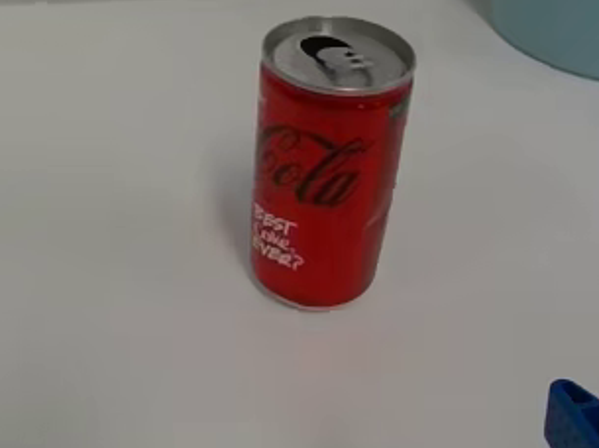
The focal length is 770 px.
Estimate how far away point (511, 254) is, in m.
0.333
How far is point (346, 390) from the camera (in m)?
0.268
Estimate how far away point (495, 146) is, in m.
0.406
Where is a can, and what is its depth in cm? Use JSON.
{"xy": [330, 116], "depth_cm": 24.9}
